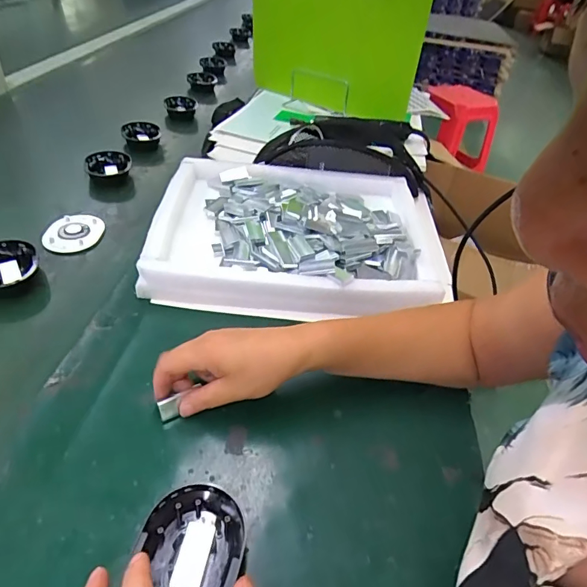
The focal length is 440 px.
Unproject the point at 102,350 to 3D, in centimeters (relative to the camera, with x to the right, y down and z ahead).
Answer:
(-19.5, 5.8, 44.6)

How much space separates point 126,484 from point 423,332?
28.8 centimetres

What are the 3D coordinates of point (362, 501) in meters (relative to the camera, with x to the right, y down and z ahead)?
(0.057, 0.170, 0.359)

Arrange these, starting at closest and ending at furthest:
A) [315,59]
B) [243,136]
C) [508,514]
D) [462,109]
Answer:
1. [508,514]
2. [243,136]
3. [315,59]
4. [462,109]

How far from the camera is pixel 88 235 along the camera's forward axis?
591mm

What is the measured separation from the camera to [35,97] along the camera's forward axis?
3.416 ft

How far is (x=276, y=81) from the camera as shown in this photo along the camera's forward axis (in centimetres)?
109.2

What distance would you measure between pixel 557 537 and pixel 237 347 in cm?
25.4

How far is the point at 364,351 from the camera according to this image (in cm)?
39.9

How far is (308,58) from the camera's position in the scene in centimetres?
112.2

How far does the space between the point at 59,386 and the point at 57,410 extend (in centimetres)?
2.5

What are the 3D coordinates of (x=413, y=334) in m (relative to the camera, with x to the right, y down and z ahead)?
(0.113, 0.038, 0.413)

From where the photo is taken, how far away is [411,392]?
0.449 m

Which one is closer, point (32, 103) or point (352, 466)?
point (352, 466)

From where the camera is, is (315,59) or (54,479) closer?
(54,479)

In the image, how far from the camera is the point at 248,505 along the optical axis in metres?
0.345

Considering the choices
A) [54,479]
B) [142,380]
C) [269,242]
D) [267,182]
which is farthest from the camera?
[267,182]

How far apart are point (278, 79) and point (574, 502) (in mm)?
1100

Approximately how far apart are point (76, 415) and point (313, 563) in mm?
237

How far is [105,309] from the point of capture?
489 millimetres

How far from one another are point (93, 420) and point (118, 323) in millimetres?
120

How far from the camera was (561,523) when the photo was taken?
0.692 ft

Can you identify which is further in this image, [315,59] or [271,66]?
[315,59]
